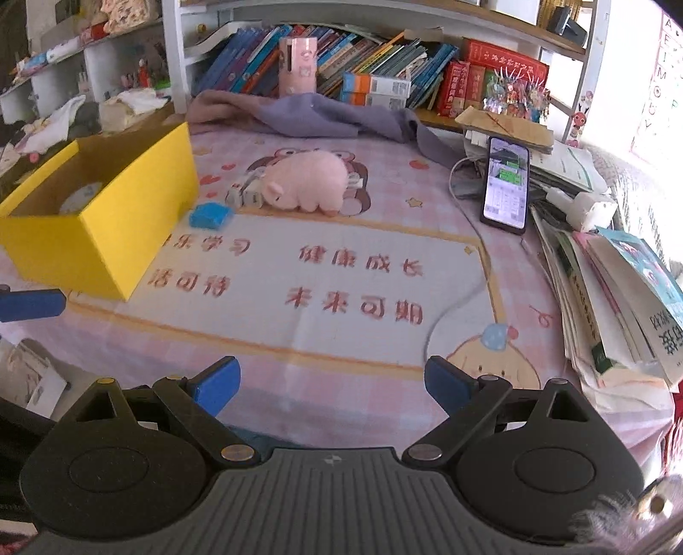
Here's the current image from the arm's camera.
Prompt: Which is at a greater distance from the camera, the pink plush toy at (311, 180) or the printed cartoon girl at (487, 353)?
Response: pink plush toy

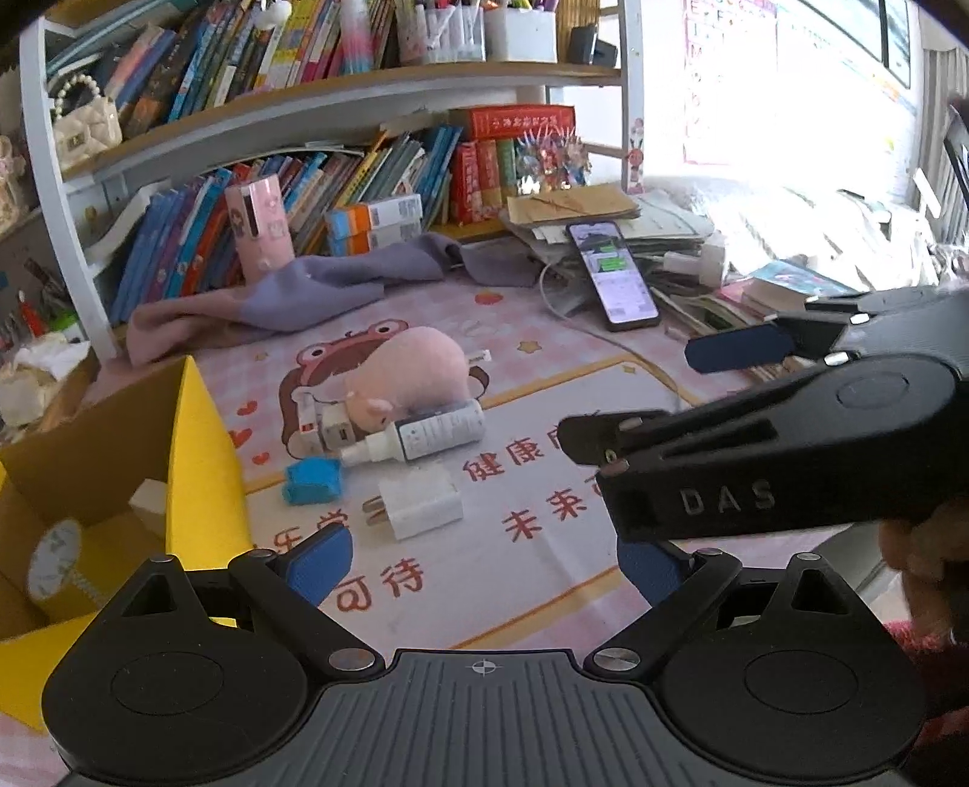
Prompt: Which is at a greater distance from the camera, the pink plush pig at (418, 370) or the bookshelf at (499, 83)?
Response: bookshelf

